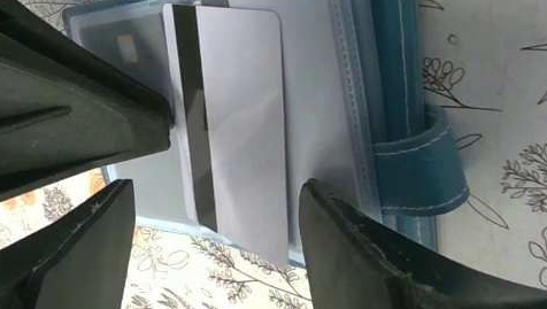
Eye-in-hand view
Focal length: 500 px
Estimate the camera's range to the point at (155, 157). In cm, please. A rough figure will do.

20 centimeters

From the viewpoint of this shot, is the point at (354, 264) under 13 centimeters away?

yes

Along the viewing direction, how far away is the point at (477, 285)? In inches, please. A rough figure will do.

3 inches

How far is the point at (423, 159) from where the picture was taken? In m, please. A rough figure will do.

0.13 meters

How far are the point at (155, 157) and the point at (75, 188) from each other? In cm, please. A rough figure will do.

10 centimeters

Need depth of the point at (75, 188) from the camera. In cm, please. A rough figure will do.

28 centimeters

